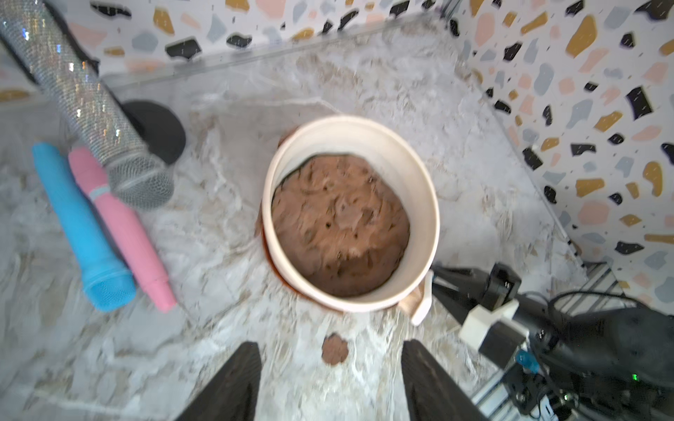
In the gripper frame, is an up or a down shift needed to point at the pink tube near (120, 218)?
Down.
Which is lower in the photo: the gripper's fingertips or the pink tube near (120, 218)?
The gripper's fingertips.
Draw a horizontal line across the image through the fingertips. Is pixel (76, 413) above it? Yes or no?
No.
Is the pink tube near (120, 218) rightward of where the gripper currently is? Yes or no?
No.
